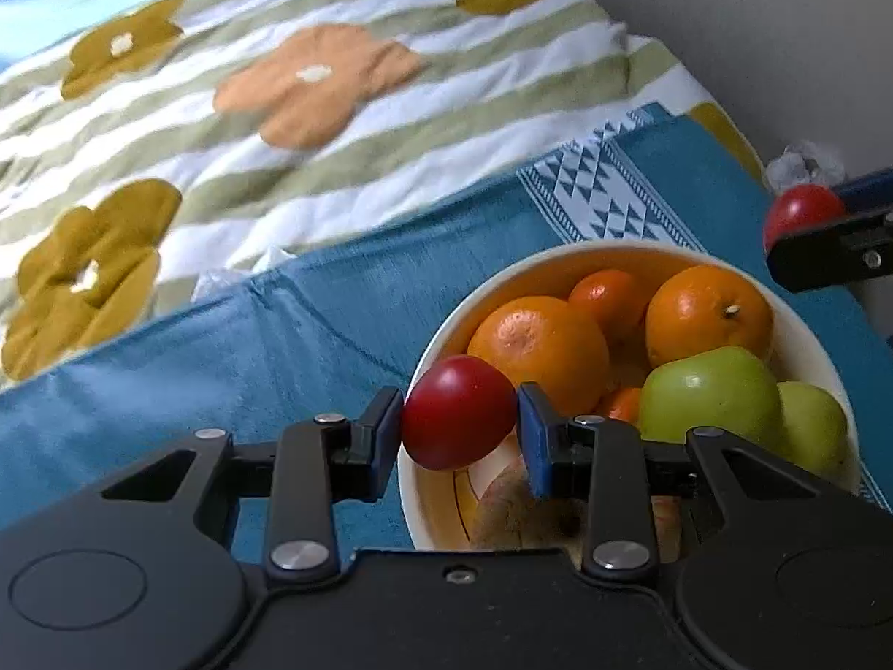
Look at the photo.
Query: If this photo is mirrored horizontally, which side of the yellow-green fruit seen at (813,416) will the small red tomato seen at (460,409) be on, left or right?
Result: Right.
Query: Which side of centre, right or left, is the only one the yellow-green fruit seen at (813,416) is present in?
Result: Right.
